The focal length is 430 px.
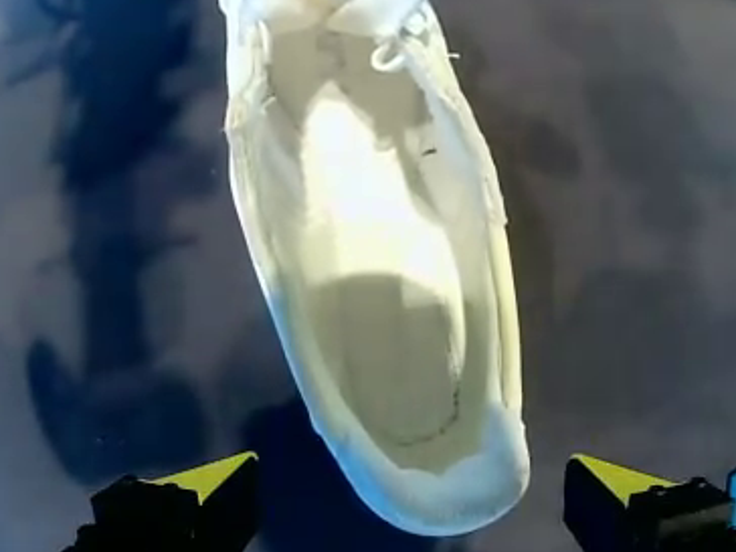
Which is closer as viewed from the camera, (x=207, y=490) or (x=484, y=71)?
(x=207, y=490)

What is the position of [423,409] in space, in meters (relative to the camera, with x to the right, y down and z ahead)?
(0.026, 0.064, 0.197)

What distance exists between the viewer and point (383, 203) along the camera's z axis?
0.198 m

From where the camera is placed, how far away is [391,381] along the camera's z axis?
19.8cm

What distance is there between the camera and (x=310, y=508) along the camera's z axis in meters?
0.201

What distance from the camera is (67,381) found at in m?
0.207

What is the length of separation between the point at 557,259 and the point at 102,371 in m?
0.262

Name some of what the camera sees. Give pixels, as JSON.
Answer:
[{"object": "white shoe", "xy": [379, 276]}]

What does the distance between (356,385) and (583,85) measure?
0.707 ft

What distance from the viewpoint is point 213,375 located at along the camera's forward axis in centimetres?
20.6

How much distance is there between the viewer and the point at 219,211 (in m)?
0.212

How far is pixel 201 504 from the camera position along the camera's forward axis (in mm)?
73

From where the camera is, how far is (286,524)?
20.1cm

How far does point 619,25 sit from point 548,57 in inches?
2.95

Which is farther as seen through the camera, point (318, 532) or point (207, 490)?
point (318, 532)

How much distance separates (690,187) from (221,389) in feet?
0.997

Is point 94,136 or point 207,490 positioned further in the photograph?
point 94,136

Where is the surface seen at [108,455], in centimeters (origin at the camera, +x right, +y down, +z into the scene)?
(-15.9, 10.2, 20.4)
